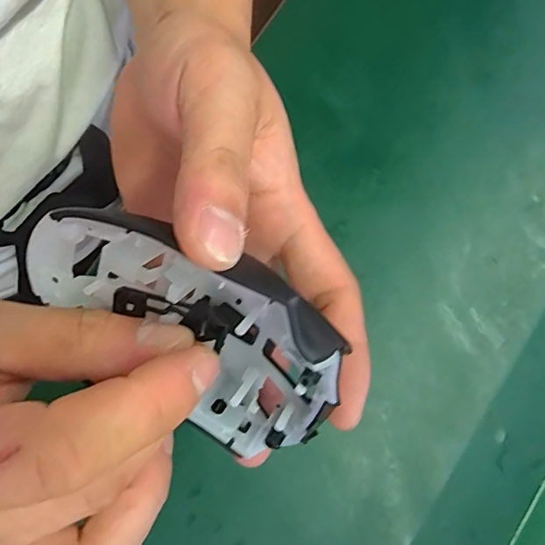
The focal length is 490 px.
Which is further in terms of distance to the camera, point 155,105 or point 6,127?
point 6,127

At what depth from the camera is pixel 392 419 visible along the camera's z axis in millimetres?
294

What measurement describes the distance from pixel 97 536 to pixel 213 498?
0.154m

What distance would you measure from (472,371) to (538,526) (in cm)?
10.0

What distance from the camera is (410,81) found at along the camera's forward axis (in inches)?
12.93

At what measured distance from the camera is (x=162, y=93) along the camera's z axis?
166mm

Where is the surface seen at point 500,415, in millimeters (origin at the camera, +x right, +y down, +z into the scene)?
(135, 85, 290)

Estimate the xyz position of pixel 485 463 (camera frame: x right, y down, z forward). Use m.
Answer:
(0.125, 0.112, 0.287)

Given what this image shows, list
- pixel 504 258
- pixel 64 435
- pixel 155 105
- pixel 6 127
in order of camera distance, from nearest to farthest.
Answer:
1. pixel 64 435
2. pixel 155 105
3. pixel 6 127
4. pixel 504 258

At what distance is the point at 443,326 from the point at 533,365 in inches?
2.19

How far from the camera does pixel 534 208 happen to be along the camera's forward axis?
31.3 cm

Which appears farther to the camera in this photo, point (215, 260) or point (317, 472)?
point (317, 472)

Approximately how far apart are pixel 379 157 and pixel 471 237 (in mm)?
78

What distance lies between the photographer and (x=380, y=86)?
1.078ft

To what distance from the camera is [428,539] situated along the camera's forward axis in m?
0.282

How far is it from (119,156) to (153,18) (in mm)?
65

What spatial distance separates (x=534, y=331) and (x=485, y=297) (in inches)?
1.36

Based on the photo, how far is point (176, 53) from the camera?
16.1cm

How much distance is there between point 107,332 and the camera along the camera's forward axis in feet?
0.523

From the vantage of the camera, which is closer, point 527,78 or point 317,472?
point 317,472

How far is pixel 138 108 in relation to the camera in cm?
20.4

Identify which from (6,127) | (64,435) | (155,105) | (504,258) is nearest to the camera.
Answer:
(64,435)

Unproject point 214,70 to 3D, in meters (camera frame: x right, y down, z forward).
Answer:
(-0.018, -0.064, 0.156)
